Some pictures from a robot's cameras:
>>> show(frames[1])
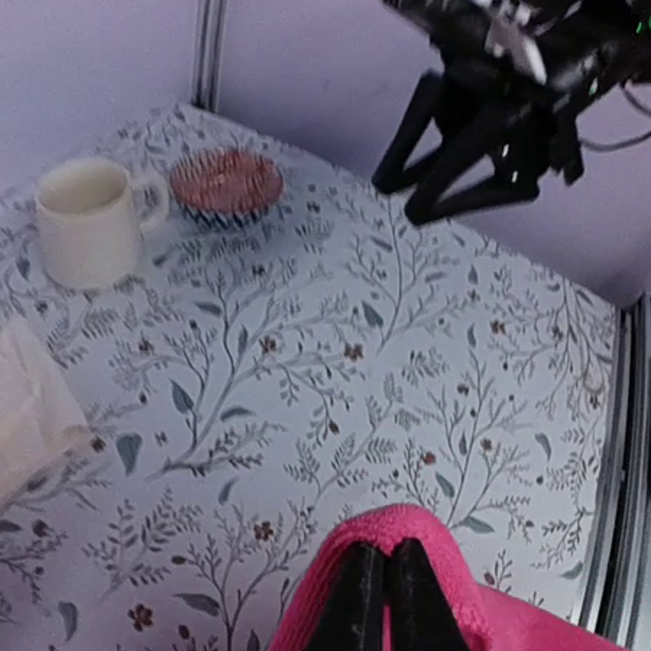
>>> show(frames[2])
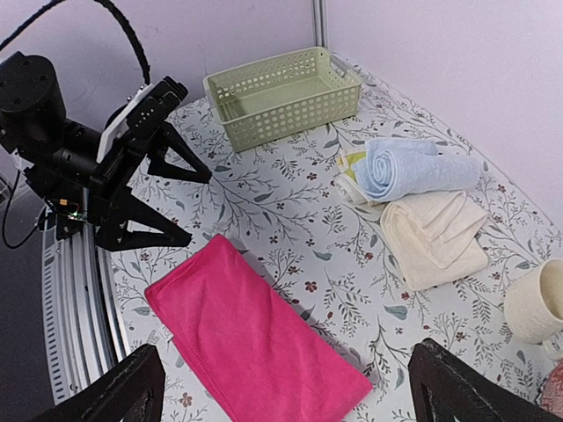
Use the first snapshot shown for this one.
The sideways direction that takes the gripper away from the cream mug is right.
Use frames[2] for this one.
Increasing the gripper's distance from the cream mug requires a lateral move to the left.
